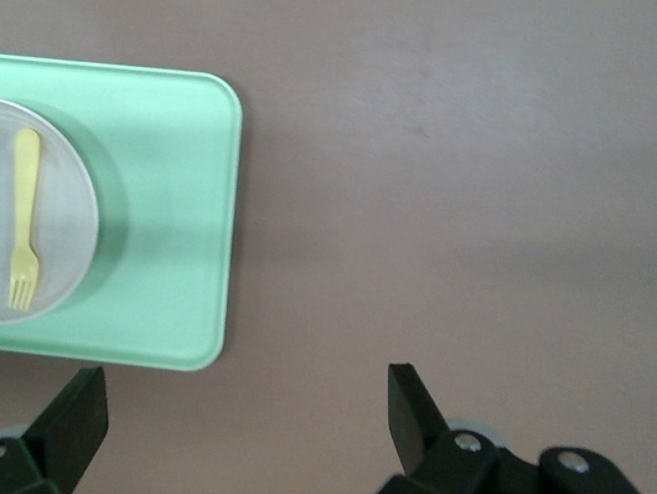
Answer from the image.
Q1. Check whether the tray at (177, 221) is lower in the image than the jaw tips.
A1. No.

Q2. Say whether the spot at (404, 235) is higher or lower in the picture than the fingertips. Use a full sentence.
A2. In the picture, the spot at (404, 235) appears higher than the fingertips.

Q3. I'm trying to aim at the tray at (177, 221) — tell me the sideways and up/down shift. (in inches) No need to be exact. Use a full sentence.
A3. For the TCP to aim directly at the tray at (177, 221), the required in-plane correction is 3 in left and 0 in up.

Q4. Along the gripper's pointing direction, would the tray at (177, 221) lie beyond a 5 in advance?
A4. yes

